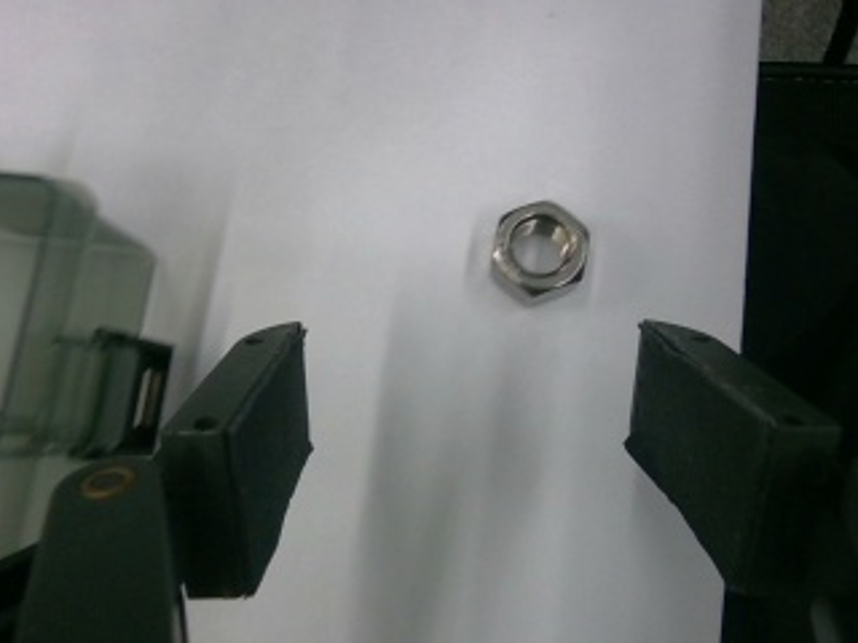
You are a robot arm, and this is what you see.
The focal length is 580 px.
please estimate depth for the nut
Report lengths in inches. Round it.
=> 5
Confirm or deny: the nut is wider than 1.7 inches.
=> no
